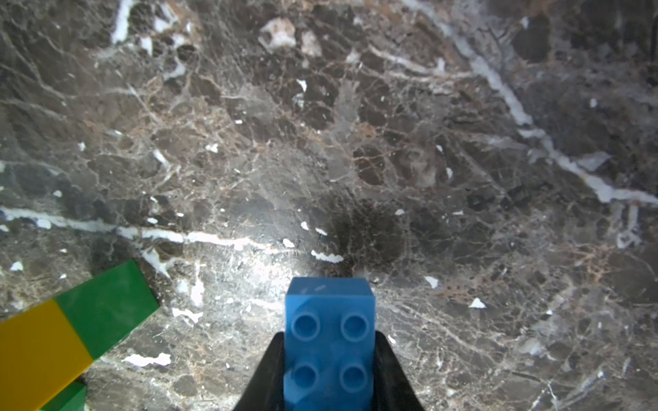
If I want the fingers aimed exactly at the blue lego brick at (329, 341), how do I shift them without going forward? Right by 1 millimetre, up by 13 millimetres.
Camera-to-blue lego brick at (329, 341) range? About 81 millimetres.
